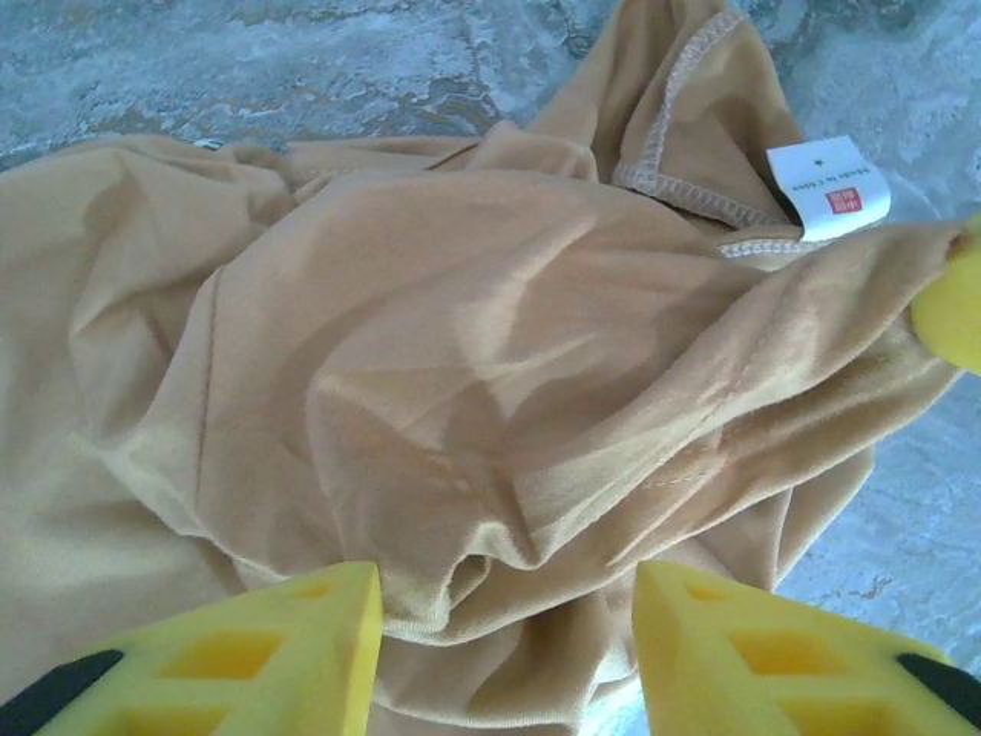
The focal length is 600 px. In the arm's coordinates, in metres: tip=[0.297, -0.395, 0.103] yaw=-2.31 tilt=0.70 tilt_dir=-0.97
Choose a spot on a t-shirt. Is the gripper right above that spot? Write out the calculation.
T-shirt: at (462, 339)
Spot straight below the gripper: (484, 580)
Error right in the image ≈ -0.006 m
Error up in the image ≈ 0.044 m
Image right, in the arm's axes = (cos(yaw), sin(yaw)) = (cos(-2.31), sin(-2.31)) = (-0.674, -0.739)
Image up, in the arm's axes = (-sin(yaw), cos(yaw)) = (0.739, -0.674)
Move = error right × image right + error up × image up = -0.006 × (-0.674, -0.739) + 0.044 × (0.739, -0.674) = (0.037, -0.025) m
Goal = tip + move = (0.297, -0.395) + (0.037, -0.025) = (0.334, -0.420) m
Length of the move = √(0.037² + (-0.025)²) = 0.045 m
Lined up (within 0.02 m)? 0.045 ≥ 0.02, so no
